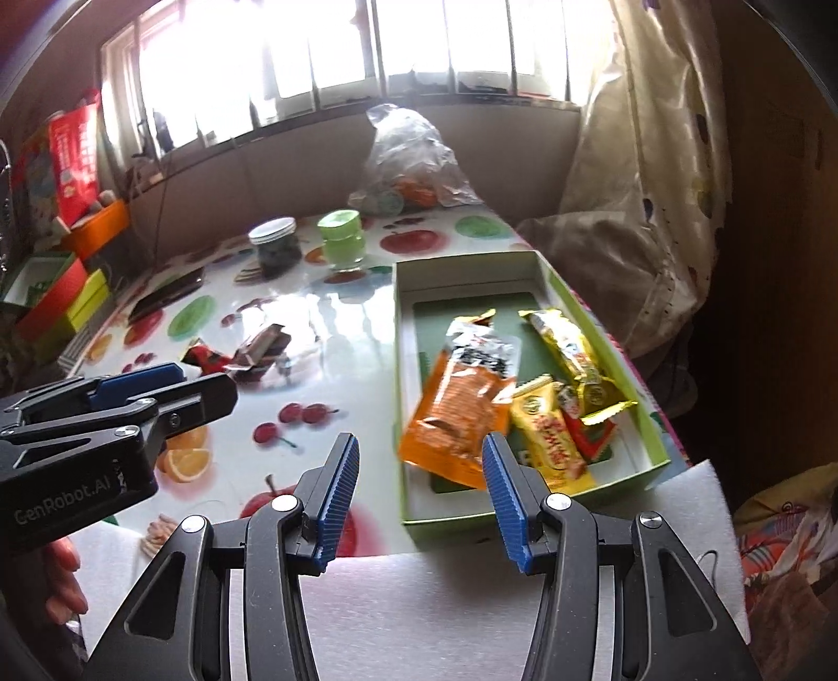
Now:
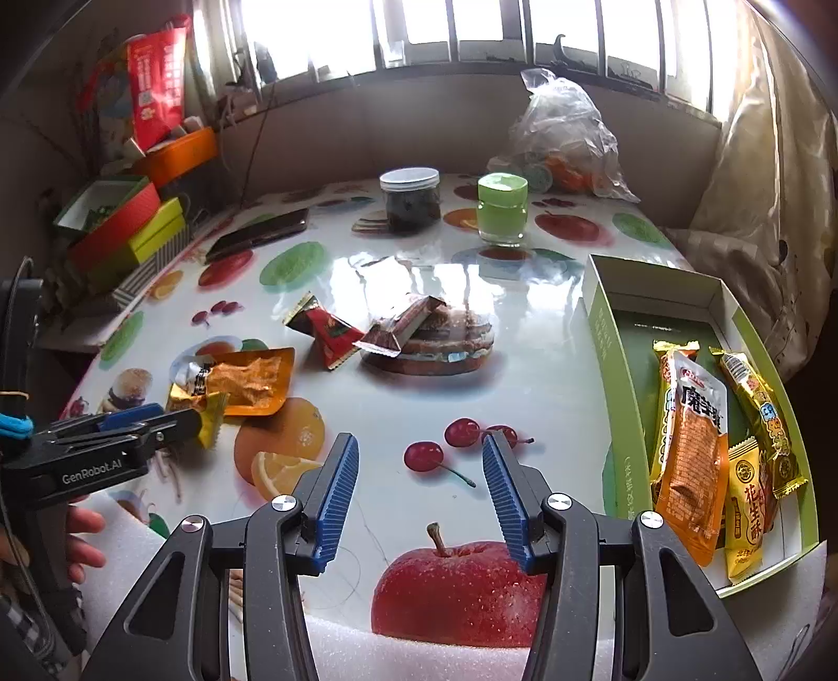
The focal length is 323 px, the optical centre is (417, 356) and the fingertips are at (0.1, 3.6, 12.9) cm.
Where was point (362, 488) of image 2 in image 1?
[228, 460]
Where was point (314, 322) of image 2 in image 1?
[198, 356]
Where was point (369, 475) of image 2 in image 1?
[231, 451]
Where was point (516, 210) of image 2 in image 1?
[351, 239]
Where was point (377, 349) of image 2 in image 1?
[236, 367]
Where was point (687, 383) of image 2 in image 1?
[460, 343]
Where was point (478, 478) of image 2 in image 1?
[299, 441]
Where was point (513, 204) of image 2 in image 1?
[347, 235]
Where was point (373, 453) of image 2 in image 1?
[234, 437]
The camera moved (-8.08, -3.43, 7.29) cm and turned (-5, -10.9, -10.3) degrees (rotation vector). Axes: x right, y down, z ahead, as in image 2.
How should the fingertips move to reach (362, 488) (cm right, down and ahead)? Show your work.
Same point in image 1: (228, 460)
Lens distortion: large, but it has little effect on this depth
Corrected for the turn = (228, 460) rotated by (5, 10.9, 10.3) degrees = (294, 396)
Parallax in y = 396 - 488 = -92 px
Pixels from centre = 396 - 356 = 40 px
Depth = (focal length · move down - pixels from centre · move ahead) / parallax = (323 · (-3.43) - 40 · 7.29) / (-92) = (-1107.89 - 291.6) / (-92) = -1399.49 / (-92) = 15.2 cm
Right of the camera ≈ -2.8 cm
Down from the camera ≈ 6.7 cm
Offset = (right, down, depth) - fingertips = (-2.8, 6.7, 15.2) - (0.1, 3.6, 12.9) = (-2.9, 3.1, 2.3) cm
Between the fingers? no
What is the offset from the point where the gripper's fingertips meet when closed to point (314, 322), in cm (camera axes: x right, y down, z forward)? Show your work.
Same point in image 1: (198, 356)
Lens distortion: too large to triangulate
Estimated depth ≈ 21.9 cm
Right of the camera ≈ -7.3 cm
Down from the camera ≈ -2.4 cm
Offset = (right, down, depth) - fingertips = (-7.3, -2.4, 21.9) - (0.1, 3.6, 12.9) = (-7.4, -6.0, 9.0) cm
Between the fingers? no
